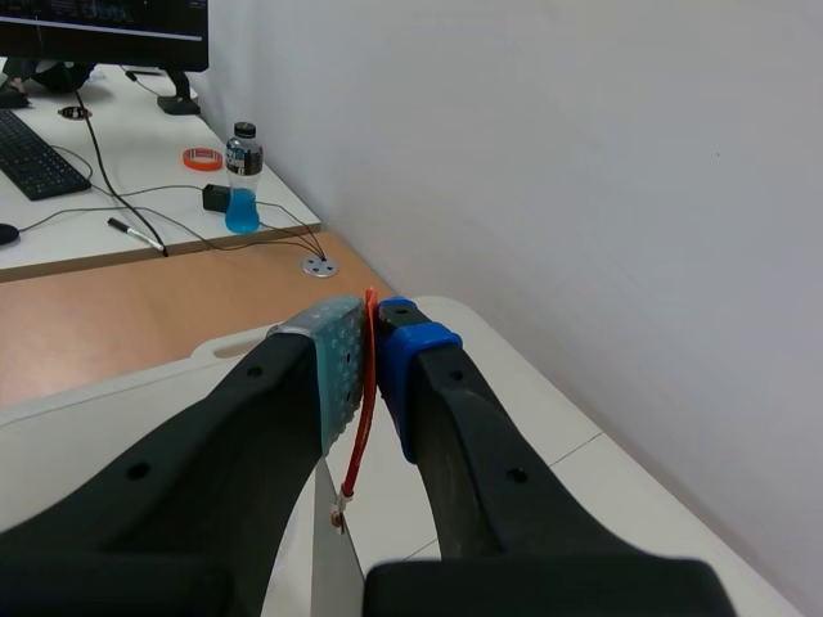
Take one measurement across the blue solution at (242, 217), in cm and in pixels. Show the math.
Physical size ≈ 8.9 cm
Opposite edges: (242, 189), (242, 233)
Size in pixels = 233 - 189 = 44 px
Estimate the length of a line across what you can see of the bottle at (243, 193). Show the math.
Physical size ≈ 22.4 cm
Opposite edges: (243, 233), (245, 122)
Size in pixels = √((245 - 243)² + (233 - 122)²) = 111 px
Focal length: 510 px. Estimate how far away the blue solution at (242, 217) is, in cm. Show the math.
Depth = focal length × physical size / size in pixels = 510 × 8.9 / 44 = 103.2 cm
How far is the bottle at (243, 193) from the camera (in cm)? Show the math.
Depth = focal length × physical size / size in pixels = 510 × 22.4 / 111 = 102.9 cm
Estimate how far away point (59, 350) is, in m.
0.727
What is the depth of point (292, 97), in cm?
113.5
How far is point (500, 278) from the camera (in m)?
0.790
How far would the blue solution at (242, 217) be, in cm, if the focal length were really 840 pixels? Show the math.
Depth = focal length × physical size / size in pixels = 840 × 8.9 / 44 = 169.9 cm
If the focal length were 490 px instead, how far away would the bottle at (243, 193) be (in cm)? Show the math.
Depth = focal length × physical size / size in pixels = 490 × 22.4 / 111 = 98.9 cm
